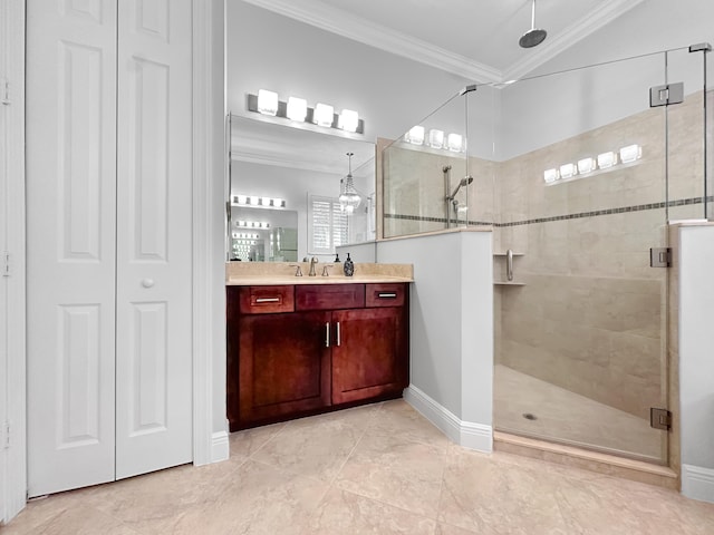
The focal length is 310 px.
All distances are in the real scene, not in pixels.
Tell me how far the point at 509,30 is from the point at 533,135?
896mm

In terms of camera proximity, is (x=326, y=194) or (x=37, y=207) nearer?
(x=37, y=207)

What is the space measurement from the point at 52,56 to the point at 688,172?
3081 mm

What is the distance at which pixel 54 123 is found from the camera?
1.25 meters

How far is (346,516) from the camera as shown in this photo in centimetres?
117

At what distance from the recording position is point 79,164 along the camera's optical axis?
1.29 m

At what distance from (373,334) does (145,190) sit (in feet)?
4.91

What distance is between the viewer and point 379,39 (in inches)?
105

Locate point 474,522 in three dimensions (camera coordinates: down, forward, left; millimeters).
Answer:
(944, 1146, -436)

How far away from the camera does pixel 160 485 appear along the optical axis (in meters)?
1.34

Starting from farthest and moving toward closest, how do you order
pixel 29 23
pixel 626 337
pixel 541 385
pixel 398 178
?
pixel 398 178, pixel 541 385, pixel 626 337, pixel 29 23

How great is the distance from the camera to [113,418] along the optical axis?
1.33m

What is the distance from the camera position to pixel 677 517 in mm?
1170

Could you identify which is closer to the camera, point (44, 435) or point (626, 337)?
point (44, 435)

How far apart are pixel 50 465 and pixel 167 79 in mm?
1711

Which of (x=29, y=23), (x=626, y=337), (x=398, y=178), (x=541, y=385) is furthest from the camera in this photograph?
(x=398, y=178)

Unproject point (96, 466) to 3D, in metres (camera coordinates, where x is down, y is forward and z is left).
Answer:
(0.85, 1.31, 1.11)

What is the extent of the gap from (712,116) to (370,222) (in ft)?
6.76

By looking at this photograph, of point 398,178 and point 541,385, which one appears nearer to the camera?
point 541,385

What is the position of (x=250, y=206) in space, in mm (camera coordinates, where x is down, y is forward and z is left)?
(-442, 2248, 774)

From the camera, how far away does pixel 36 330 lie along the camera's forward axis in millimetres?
1229

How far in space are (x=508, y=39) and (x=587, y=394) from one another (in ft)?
9.68

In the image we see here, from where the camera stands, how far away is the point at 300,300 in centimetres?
185
